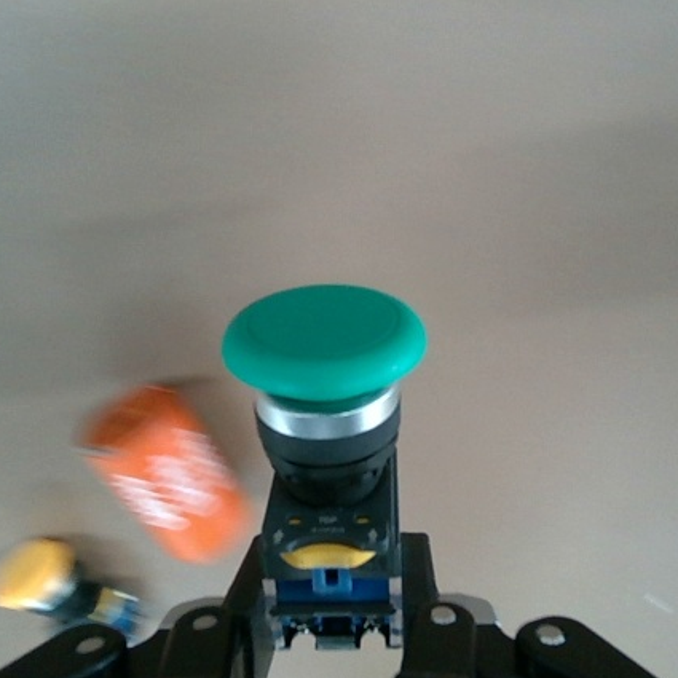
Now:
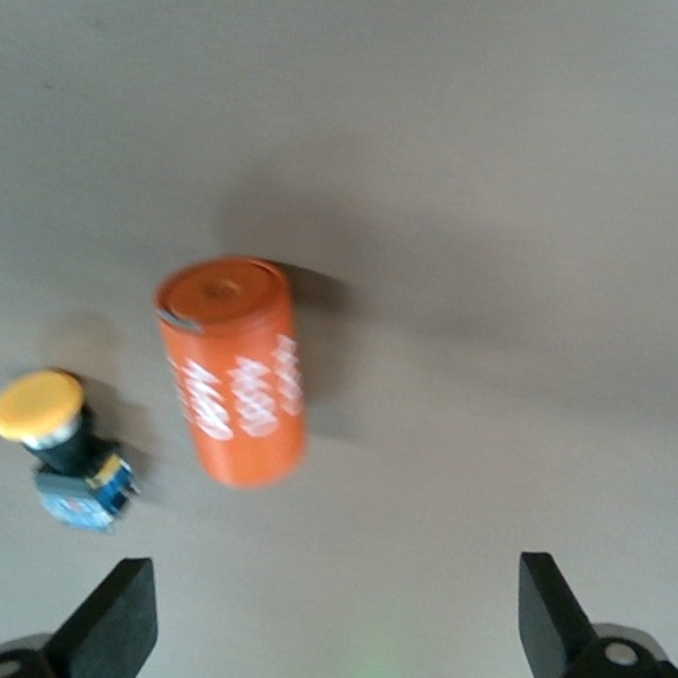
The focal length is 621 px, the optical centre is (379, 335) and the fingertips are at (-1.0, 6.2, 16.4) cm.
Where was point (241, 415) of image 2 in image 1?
[185, 503]
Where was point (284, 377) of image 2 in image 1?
[201, 460]
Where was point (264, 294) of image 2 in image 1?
[148, 404]
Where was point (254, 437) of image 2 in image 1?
[207, 517]
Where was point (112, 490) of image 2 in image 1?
[123, 621]
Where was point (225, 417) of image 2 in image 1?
[175, 510]
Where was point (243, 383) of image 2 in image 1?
[170, 477]
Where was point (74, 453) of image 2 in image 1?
[78, 602]
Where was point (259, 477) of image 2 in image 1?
[225, 544]
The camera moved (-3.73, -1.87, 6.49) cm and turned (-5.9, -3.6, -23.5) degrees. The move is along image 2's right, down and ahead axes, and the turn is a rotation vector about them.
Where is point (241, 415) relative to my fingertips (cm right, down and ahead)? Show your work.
Match in image 1: (185, 503)
Lens distortion: small
Without the rotation = (185, 503) rotated by (5.9, 3.6, 23.5) degrees = (193, 356)
Parallax in y = 356 − 415 = -59 px
Pixels from centre = 356 − 335 = 21 px
Depth = (focal length × move down − pixels from centre × move ahead) ÷ parallax = (621 × (-1.87) − 21 × 6.49) ÷ (-59) = (-1161.27 − 136.29) ÷ (-59) = -1297.56 ÷ (-59) = 22.0 cm
Right of the camera = (x − centre x) × depth ÷ focal length = (241 − 379) × 22.0 ÷ 621 = -4.9 cm
Down from the camera = (y − centre y) × depth ÷ focal length = (415 − 335) × 22.0 ÷ 621 = 2.8 cm
Offset = (right, down, depth) − fingertips = (-4.9, 2.8, 22.0) − (-1.0, 6.2, 16.4) = (-3.9, -3.4, 5.6) cm
Is that point where the fingertips would close? no
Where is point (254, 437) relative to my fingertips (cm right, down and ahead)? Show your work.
Match in image 1: (207, 517)
Lens distortion: small
Without the rotation = (207, 517) rotated by (5.9, 3.6, 23.5) degrees = (207, 376)
Parallax in y = 376 − 437 = -61 px
Pixels from centre = 376 − 335 = 41 px
Depth = (focal length × move down − pixels from centre × move ahead) ÷ parallax = (621 × (-1.87) − 41 × 6.49) ÷ (-61) = (-1161.27 − 266.09) ÷ (-61) = -1427.36 ÷ (-61) = 23.4 cm
Right of the camera = (x − centre x) × depth ÷ focal length = (254 − 379) × 23.4 ÷ 621 = -4.7 cm
Down from the camera = (y − centre y) × depth ÷ focal length = (437 − 335) × 23.4 ÷ 621 = 3.8 cm
Offset = (right, down, depth) − fingertips = (-4.7, 3.8, 23.4) − (-1.0, 6.2, 16.4) = (-3.7, -2.4, 7.0) cm
Is that point where the fingertips would close? no
